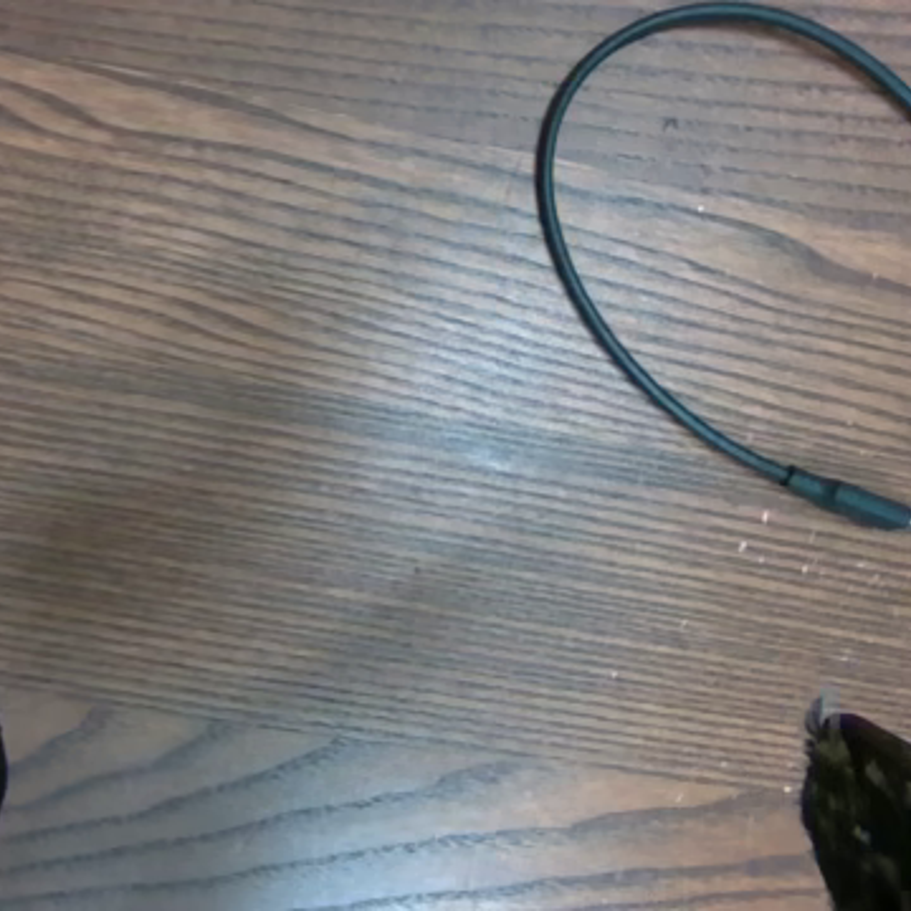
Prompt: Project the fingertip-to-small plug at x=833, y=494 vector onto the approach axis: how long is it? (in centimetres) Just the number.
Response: 12.9

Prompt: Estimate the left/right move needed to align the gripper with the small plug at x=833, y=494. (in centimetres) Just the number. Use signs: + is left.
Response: -11.6

